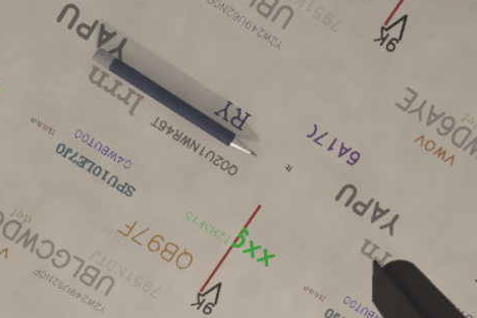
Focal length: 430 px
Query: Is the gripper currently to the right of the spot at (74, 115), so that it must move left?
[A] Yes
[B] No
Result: A
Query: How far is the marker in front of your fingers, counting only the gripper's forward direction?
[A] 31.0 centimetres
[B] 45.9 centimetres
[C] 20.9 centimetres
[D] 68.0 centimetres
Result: C
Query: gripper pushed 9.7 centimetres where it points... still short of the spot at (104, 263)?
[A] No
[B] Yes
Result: B
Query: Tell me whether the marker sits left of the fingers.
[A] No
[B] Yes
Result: B
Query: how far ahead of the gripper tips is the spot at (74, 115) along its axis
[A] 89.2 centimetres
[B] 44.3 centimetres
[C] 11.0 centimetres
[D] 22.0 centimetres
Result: D
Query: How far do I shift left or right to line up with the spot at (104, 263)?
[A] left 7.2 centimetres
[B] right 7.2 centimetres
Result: A
